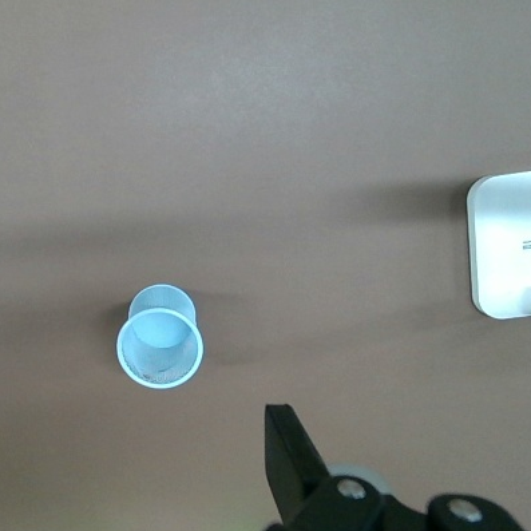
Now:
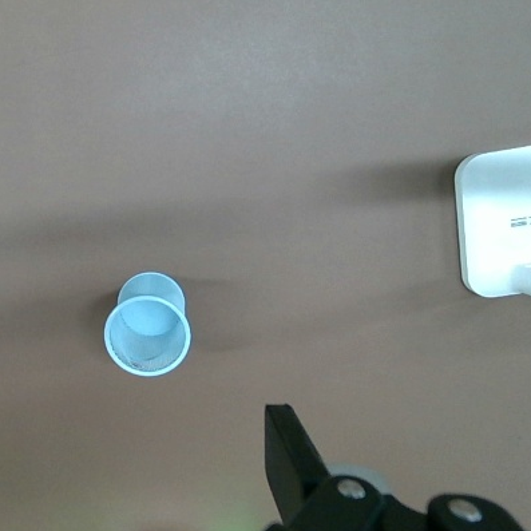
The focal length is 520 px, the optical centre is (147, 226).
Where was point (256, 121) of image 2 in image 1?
[272, 137]
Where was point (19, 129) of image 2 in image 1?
[37, 138]
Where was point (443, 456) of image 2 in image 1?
[450, 477]
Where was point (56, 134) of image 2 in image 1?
[74, 145]
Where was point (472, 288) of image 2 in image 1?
[483, 309]
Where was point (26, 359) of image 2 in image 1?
[35, 367]
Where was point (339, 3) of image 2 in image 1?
[357, 24]
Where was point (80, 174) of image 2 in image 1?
[96, 185]
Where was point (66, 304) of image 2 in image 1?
[77, 314]
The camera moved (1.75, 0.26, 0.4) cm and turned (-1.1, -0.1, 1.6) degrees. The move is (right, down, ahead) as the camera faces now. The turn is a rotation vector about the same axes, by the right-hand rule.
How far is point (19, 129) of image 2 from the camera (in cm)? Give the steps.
Match in image 1: (37, 138)
Lens distortion: small
Without the rotation = (37, 138) rotated by (1.1, 0.1, -1.6) degrees = (35, 131)
Parallax in x = 35 - 19 = 16 px
Pixels from centre = 35 - 147 = -112 px
Depth = (focal length * move right - pixels from centre * move ahead) / parallax = (520 * 1.75 - (-112) * 0.4) / 16 = (910 - (-44.8)) / 16 = 954.8 / 16 = 59.7 cm
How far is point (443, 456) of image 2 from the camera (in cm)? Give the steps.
Match in image 1: (450, 477)
Lens distortion: small
Without the rotation = (450, 477) rotated by (1.1, 0.1, -1.6) degrees = (455, 457)
Parallax in x = 455 - 443 = 12 px
Pixels from centre = 455 - 147 = 308 px
Depth = (focal length * move right - pixels from centre * move ahead) / parallax = (520 * 1.75 - 308 * 0.4) / 12 = (910 - 123.2) / 12 = 786.8 / 12 = 65.6 cm
